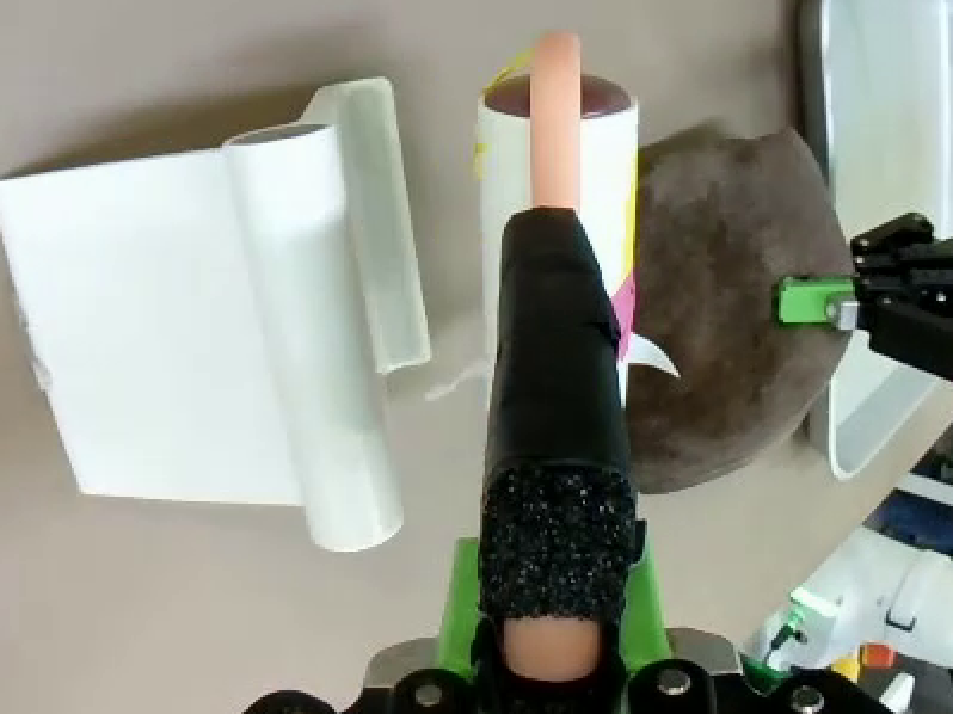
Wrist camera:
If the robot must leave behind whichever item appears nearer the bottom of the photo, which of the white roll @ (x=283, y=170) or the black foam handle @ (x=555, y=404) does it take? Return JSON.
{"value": "the white roll"}
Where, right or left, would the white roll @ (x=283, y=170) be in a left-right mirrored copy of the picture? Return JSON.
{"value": "right"}
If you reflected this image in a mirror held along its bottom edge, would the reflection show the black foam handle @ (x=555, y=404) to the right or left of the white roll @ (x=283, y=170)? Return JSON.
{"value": "right"}
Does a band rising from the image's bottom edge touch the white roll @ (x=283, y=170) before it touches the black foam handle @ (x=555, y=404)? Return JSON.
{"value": "no"}
